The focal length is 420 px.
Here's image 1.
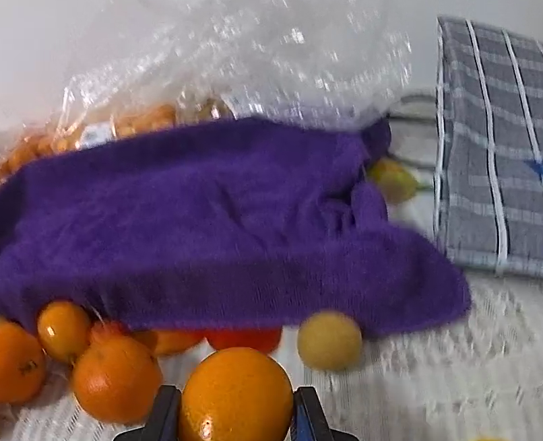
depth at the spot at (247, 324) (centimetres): 20.1
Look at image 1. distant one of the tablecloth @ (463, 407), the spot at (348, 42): spot at (348, 42)
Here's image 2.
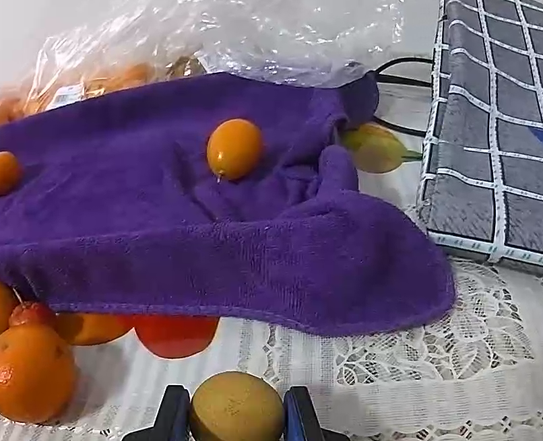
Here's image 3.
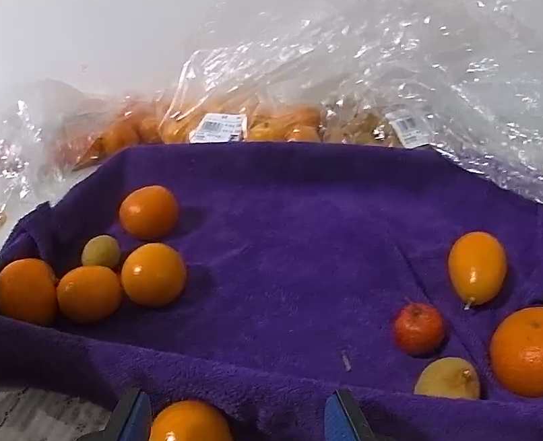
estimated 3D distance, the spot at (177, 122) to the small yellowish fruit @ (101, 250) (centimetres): 22.0
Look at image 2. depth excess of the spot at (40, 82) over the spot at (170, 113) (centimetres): 10.0
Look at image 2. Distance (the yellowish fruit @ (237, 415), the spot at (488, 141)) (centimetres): 21.1
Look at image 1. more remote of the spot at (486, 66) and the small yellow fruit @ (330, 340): spot at (486, 66)
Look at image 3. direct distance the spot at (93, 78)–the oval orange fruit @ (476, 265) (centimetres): 52.5
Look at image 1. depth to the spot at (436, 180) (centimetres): 26.1
